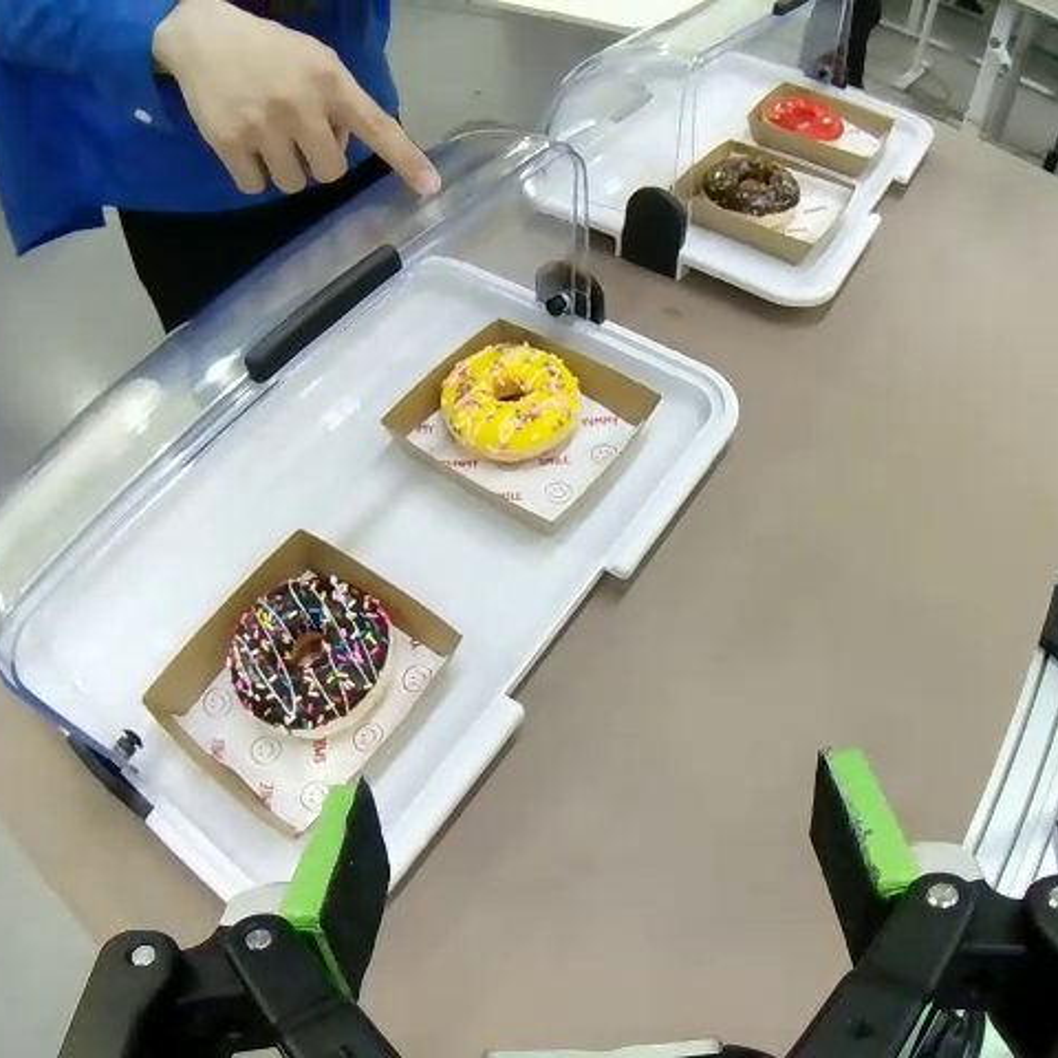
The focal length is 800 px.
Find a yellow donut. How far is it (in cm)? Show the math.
Pixel: (512, 397)
Edges: (441, 403), (580, 403)
Apparent size = 580 - 441 = 139 px
Actual size ~ 9.2 cm
Depth = focal length * actual size / apparent size = 800 * 9.2 / 139 = 52.9 cm
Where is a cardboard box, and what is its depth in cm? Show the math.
Pixel: (536, 490)
Edges: (439, 367), (609, 469)
Apparent size = sqrt((609 - 439)**2 + (469 - 367)**2) = 198 px
Actual size ~ 13.9 cm
Depth = focal length * actual size / apparent size = 800 * 13.9 / 198 = 56.2 cm
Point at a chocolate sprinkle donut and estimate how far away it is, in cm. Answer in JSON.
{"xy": [748, 186], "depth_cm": 67.7}
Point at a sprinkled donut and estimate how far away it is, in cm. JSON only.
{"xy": [307, 660], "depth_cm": 41.1}
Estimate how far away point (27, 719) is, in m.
0.427
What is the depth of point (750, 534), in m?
0.507
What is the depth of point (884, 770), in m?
0.422
